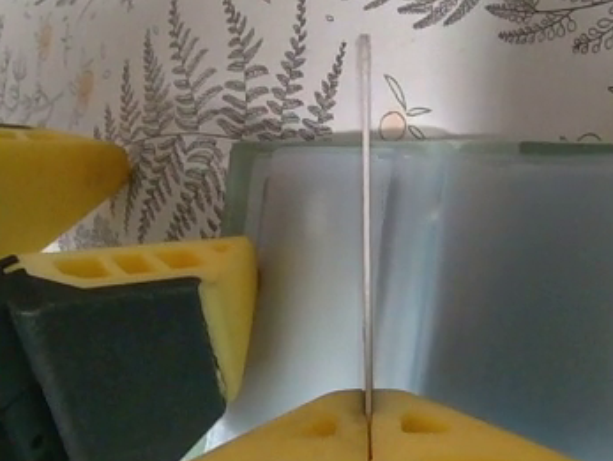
From the look of it, the point at (235, 304) is seven inches from the camera.
From where the picture was taken, the point at (87, 368) is about six inches away.
The distance between the lens and the point at (575, 317) is five inches.
